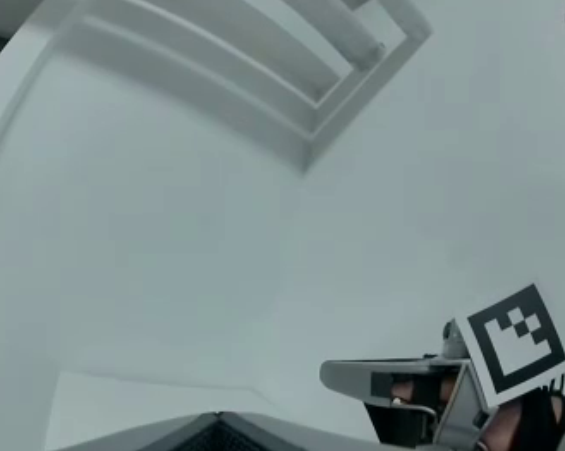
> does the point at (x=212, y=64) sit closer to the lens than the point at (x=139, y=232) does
No
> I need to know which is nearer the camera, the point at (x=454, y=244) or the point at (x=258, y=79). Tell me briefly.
Closer: the point at (x=454, y=244)
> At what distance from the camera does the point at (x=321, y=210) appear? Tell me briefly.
I'd say 35.8 in.
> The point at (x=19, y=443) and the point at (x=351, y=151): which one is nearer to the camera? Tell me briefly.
The point at (x=19, y=443) is the nearer one.
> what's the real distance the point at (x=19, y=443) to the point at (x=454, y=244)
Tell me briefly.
It comes to 46.7 in.
